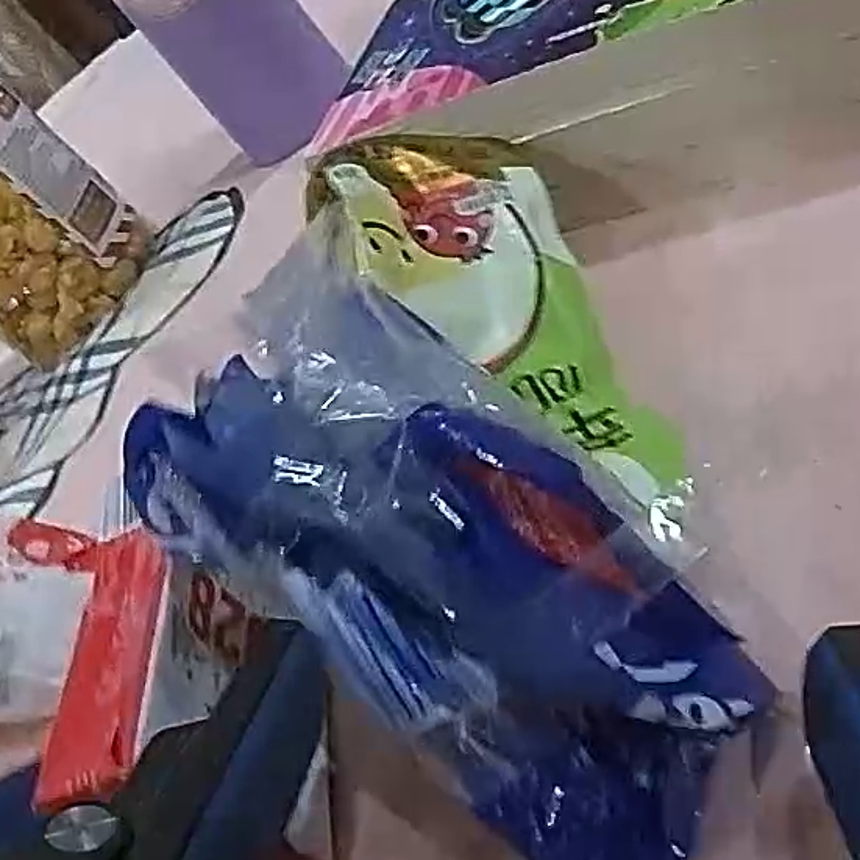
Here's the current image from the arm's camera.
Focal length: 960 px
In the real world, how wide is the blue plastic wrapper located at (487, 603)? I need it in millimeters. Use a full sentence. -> The physical width of the blue plastic wrapper located at (487, 603) comes out to 41 mm.
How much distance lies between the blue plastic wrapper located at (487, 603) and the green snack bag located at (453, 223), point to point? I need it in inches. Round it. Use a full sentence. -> A straight line from the blue plastic wrapper located at (487, 603) to the green snack bag located at (453, 223) would be 4 in long.
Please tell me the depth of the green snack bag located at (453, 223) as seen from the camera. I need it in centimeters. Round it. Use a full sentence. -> From the viewpoint of this photo, the green snack bag located at (453, 223) is 20 cm away.
